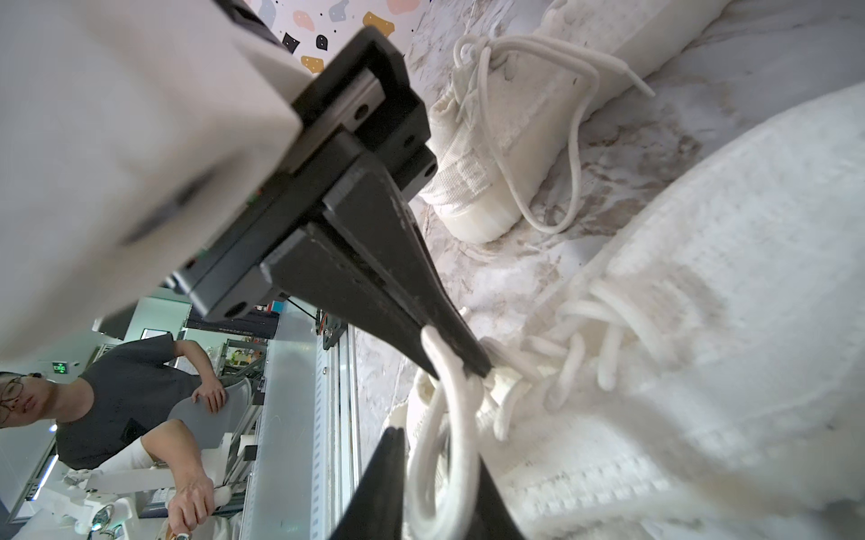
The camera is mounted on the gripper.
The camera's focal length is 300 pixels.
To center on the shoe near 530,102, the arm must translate right.
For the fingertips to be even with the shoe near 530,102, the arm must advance 4.8 inches.
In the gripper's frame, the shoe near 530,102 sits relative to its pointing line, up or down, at 3.5 inches up.
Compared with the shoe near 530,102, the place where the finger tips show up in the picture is lower.
